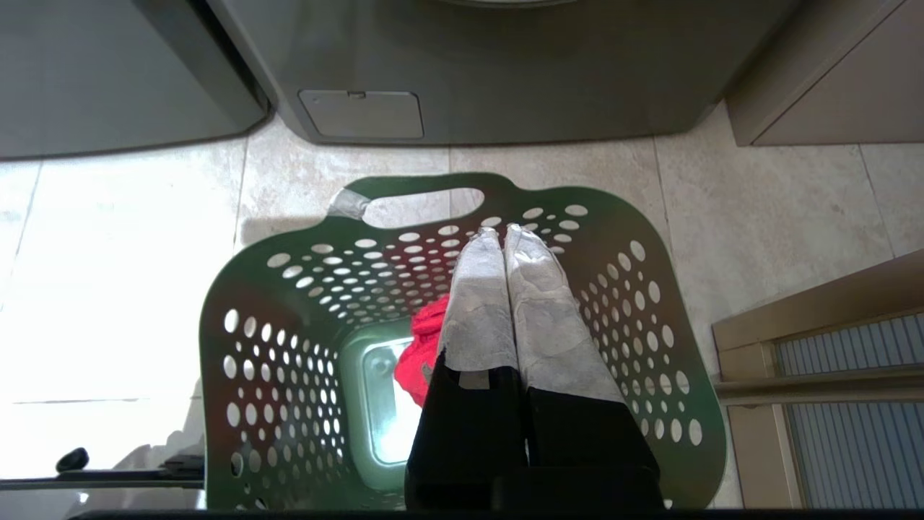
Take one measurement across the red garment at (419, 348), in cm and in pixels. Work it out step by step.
Physical size ≈ 12.0 cm
Endpoints: (407, 391), (432, 302)
Size in pixels = √((432 − 407)² + (391 − 302)²) = 92 px
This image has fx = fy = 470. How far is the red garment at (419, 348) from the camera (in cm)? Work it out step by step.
Depth = focal length × physical size / size in pixels = 470 × 12.0 / 92 = 61.3 cm
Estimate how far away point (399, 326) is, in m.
0.65
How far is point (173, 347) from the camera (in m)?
0.66
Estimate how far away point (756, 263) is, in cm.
69.6
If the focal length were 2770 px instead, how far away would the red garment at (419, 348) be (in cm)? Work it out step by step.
Depth = focal length × physical size / size in pixels = 2770 × 12.0 / 92 = 361.3 cm
